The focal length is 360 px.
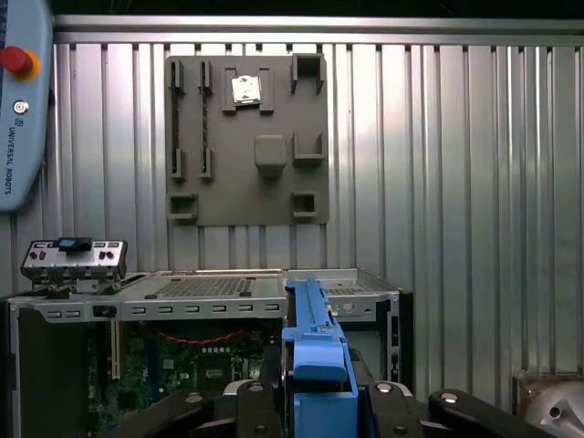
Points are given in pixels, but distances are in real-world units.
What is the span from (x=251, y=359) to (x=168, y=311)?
19.3 centimetres

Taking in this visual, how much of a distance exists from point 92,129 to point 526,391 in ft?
2.222

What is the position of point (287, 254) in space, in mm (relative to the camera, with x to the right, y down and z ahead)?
(-6, 40, 474)

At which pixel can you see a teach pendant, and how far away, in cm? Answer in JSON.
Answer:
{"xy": [19, 101], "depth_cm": 42.2}

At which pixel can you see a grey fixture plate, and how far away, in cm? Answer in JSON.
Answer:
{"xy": [246, 137], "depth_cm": 46.3}

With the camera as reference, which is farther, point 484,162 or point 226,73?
point 484,162

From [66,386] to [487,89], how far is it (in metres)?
0.640

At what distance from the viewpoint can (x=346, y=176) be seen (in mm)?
480

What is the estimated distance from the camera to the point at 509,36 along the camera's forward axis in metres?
0.489

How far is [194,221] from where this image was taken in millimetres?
464

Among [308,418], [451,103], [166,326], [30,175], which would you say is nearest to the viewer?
[308,418]

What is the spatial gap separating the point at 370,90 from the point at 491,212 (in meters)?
0.235

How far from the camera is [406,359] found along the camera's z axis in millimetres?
311

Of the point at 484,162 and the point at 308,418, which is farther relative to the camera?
the point at 484,162

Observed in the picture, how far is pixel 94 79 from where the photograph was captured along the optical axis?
46.1cm

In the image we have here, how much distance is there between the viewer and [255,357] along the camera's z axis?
0.455 m

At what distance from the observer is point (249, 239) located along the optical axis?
0.472 meters

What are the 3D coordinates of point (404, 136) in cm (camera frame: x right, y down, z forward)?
(15.2, -11.8, 48.5)

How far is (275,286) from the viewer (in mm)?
351
